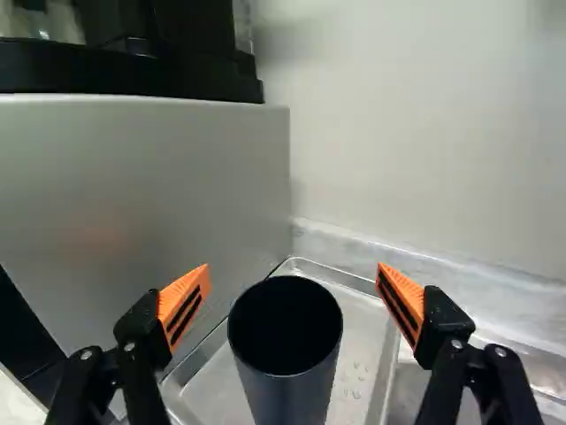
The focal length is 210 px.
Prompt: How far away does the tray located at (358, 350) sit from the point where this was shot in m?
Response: 0.307 meters

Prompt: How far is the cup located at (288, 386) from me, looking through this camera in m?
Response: 0.127 meters

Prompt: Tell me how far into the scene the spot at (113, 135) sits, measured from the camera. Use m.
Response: 0.156 meters

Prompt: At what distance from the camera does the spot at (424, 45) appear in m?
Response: 0.286 meters

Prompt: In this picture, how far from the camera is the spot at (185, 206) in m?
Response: 0.221 meters

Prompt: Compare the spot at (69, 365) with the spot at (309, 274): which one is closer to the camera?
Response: the spot at (69, 365)

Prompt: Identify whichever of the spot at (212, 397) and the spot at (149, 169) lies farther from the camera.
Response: the spot at (212, 397)

